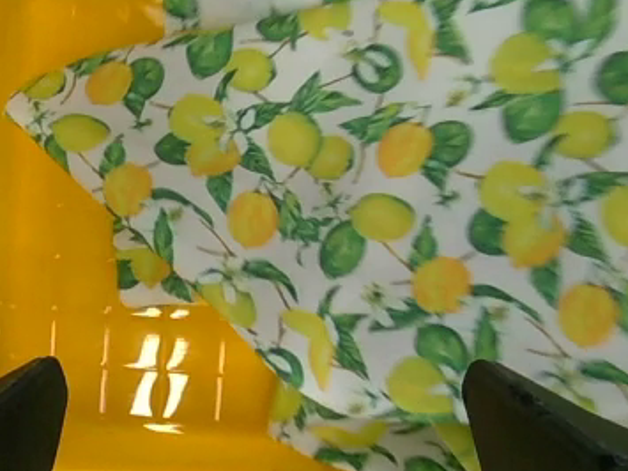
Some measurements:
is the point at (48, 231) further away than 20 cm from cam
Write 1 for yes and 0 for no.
1

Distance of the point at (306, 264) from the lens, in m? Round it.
around 0.27 m

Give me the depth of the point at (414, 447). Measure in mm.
around 290 mm

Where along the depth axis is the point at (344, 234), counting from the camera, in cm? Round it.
around 28 cm

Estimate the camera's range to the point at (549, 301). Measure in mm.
around 256 mm

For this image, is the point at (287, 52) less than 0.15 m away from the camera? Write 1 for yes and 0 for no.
0

